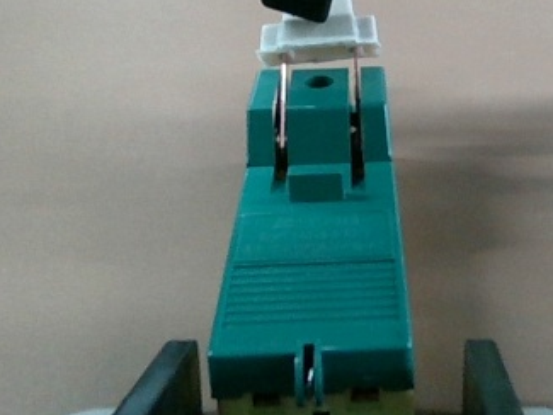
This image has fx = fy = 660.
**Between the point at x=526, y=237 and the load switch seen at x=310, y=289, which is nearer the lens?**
load switch seen at x=310, y=289

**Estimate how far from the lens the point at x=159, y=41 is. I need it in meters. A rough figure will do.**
0.37

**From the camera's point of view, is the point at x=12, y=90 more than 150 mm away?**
yep

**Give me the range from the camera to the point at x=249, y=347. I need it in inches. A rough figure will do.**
6

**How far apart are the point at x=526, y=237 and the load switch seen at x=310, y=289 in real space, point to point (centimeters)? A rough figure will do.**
9

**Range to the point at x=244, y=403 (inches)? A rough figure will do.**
6

